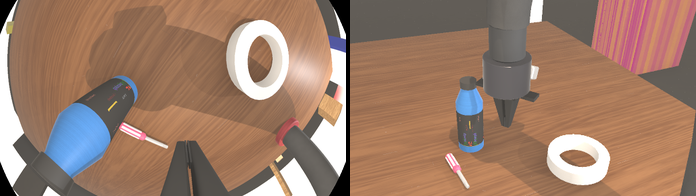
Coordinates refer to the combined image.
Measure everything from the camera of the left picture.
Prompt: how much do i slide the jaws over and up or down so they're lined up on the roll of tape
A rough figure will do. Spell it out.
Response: seventy millimetres right, sixty-three millimetres up

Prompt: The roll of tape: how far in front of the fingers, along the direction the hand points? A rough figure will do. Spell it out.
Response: sixty-one millimetres

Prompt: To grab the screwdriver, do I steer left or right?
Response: left

